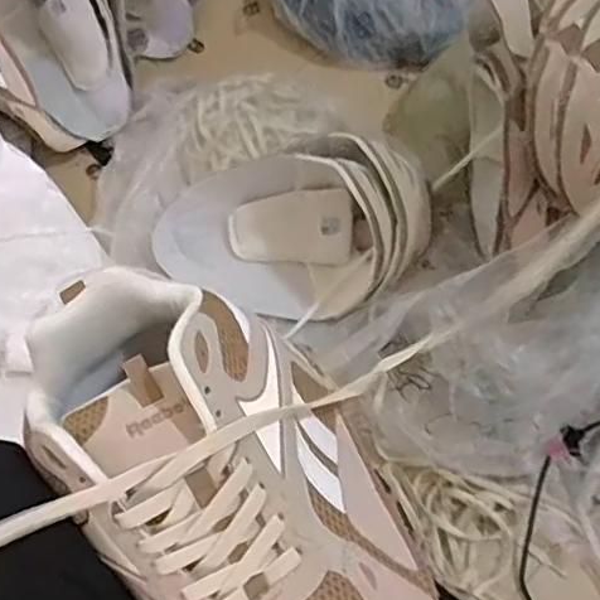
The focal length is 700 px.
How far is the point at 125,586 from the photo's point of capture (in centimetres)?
32.7

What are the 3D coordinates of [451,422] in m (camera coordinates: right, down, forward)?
(0.150, 0.123, 0.704)

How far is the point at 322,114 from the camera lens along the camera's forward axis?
82.9 centimetres

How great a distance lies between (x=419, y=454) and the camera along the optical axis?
70.6cm

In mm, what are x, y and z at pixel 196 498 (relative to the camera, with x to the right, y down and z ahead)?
(-47, 90, 313)

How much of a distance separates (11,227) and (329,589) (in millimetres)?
602

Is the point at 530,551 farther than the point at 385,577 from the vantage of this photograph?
Yes

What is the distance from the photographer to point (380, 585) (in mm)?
315

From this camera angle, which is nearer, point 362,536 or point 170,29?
point 362,536

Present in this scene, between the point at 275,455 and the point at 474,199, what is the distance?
0.552 meters

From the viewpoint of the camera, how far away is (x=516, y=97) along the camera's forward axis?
65.4cm

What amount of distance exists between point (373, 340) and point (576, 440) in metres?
0.216

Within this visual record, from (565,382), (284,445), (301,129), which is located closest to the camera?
(284,445)

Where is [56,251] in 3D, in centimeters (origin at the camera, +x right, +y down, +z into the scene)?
(-26.3, -5.2, 73.8)

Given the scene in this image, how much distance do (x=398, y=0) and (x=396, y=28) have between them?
0.033 metres

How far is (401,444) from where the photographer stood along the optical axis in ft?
2.336

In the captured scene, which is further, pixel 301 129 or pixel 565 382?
pixel 301 129

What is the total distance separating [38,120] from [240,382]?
0.595 metres

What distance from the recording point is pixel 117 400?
13.02 inches

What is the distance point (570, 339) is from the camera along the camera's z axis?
66.9cm

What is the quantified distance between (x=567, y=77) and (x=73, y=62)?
0.579 meters

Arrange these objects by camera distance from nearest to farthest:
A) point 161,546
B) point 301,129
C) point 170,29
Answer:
point 161,546, point 301,129, point 170,29

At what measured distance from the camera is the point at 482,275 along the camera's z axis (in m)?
0.685
